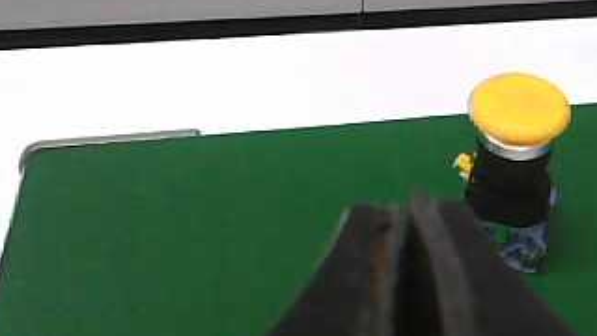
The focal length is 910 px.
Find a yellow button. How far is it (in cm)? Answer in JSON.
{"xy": [517, 107], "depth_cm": 32.9}
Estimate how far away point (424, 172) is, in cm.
41.3
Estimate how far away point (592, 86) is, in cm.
58.5
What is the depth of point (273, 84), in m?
0.576
